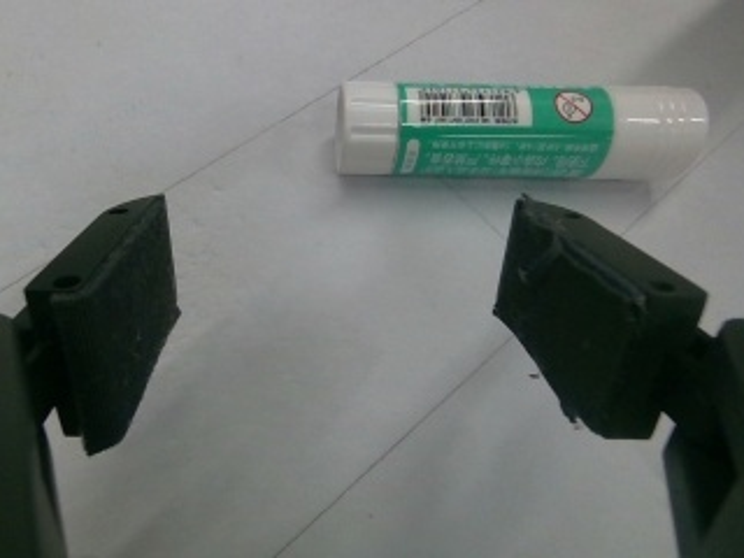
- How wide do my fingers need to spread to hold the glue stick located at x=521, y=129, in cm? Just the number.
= 2.3
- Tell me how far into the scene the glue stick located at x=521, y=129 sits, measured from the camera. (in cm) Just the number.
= 13.0
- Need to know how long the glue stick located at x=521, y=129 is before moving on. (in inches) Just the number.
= 3.8
